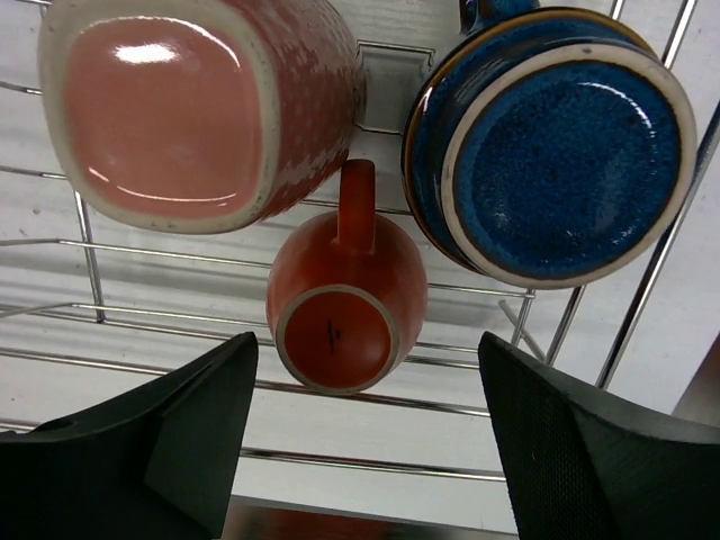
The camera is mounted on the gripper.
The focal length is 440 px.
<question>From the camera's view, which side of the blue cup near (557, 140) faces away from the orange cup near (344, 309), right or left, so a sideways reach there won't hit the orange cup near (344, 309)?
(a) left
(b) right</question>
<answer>(b)</answer>
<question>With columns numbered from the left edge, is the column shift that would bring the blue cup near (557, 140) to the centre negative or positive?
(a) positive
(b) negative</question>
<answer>(b)</answer>
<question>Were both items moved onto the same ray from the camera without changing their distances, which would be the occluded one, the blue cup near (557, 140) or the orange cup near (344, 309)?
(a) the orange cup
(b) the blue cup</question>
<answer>(a)</answer>
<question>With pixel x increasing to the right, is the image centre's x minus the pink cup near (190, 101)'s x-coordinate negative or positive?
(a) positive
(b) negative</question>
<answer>(a)</answer>
